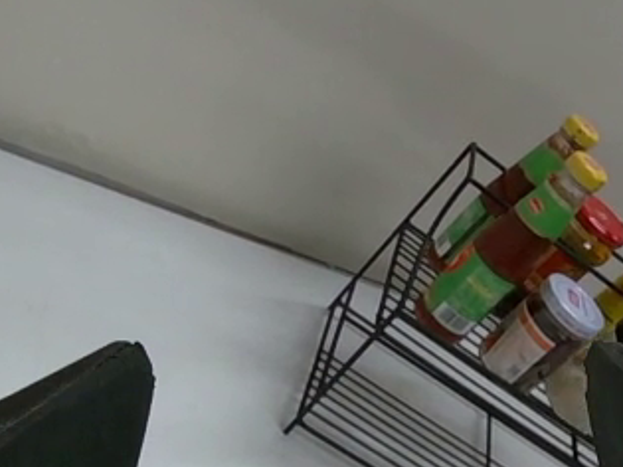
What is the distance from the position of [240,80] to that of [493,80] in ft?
0.847

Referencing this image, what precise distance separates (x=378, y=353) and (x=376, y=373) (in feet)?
0.095

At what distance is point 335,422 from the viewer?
0.712 metres

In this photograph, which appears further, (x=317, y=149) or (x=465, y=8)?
(x=317, y=149)

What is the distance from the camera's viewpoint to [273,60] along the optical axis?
0.744 meters

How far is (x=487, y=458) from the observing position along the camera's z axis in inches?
31.37

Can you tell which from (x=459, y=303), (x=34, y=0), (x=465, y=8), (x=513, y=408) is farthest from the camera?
(x=513, y=408)

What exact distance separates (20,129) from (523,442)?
61.7 centimetres

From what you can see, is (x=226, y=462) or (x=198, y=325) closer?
(x=226, y=462)

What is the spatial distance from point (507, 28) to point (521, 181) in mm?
216

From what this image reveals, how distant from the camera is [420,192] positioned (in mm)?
880

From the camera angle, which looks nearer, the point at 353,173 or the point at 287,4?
the point at 287,4

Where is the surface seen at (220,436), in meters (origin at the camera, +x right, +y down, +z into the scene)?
(-0.072, 0.164, 0.629)

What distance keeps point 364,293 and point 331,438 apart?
235 mm

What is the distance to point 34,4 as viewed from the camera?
67.8 cm

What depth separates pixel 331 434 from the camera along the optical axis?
0.699 m

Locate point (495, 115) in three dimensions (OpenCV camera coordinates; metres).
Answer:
(0.199, -0.127, 0.825)

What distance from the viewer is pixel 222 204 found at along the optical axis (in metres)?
0.847

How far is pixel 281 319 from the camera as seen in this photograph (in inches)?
30.64

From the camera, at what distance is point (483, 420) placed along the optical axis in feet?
2.767

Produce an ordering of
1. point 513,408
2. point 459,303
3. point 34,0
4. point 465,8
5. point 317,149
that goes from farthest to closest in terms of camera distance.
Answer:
point 513,408
point 317,149
point 465,8
point 34,0
point 459,303

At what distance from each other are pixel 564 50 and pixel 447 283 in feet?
1.053

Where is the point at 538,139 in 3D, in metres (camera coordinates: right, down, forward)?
(0.256, -0.105, 0.852)
